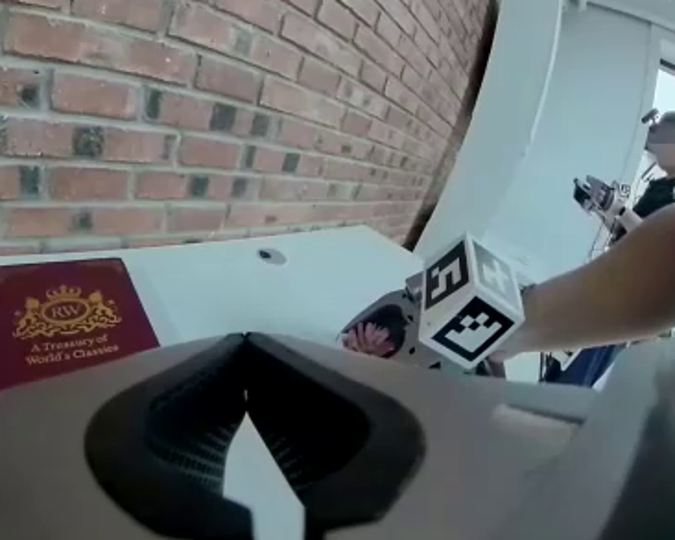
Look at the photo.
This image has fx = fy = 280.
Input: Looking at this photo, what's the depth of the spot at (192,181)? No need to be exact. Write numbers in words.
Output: three hundred seventy-four millimetres
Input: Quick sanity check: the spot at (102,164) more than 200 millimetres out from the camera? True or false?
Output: true
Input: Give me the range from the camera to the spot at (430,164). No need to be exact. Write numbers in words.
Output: one thousand one hundred sixty-nine millimetres
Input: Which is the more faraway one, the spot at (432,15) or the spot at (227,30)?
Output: the spot at (432,15)
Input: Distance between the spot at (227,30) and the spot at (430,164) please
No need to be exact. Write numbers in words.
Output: one thousand fifty-nine millimetres
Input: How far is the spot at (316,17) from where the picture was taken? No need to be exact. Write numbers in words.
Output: three hundred sixty millimetres
